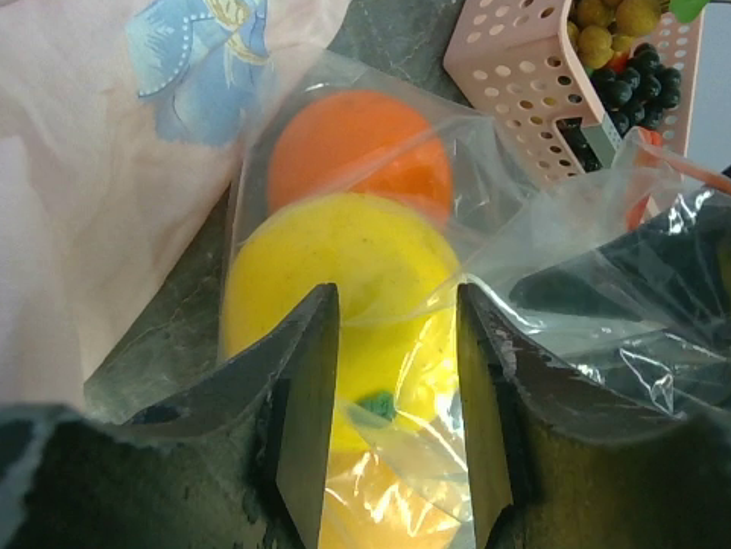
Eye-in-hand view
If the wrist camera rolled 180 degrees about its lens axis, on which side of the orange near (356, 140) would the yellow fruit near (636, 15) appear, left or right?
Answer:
left
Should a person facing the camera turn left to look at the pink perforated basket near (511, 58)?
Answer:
yes
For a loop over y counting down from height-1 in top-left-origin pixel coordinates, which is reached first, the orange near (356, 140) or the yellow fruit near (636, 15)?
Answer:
the orange
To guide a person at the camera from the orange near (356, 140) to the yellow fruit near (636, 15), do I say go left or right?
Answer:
right
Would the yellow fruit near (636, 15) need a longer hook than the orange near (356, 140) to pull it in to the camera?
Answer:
yes
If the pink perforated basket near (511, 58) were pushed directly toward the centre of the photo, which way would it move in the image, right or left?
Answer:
left
